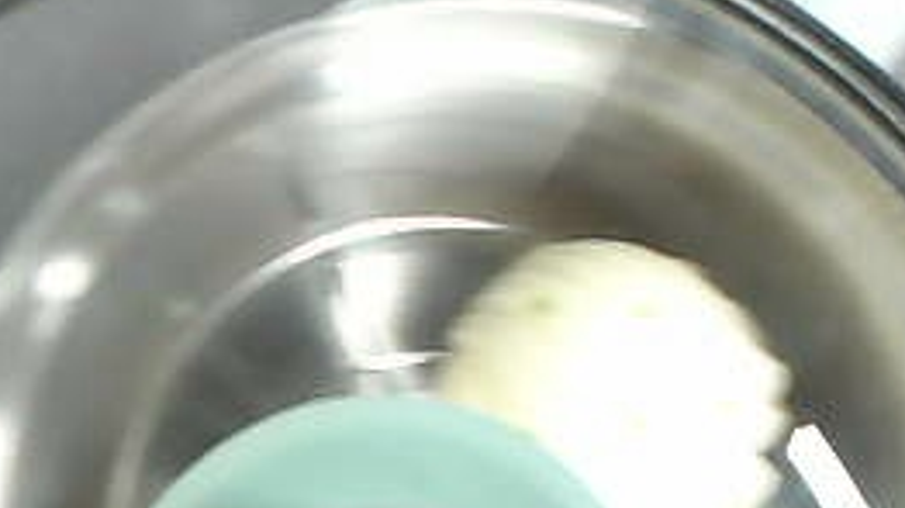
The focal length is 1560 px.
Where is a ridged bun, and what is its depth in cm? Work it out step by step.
Pixel: (633, 395)
Edge pixels: (501, 276), (772, 496)
Apparent size = sqrt((772 - 501)**2 + (496 - 276)**2) = 349 px
True size ~ 3.9 cm
Distance = focal length * true size / apparent size = 1560 * 3.9 / 349 = 17.4 cm
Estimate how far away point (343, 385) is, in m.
0.181
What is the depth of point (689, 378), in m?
0.177
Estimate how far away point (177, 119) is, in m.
0.158
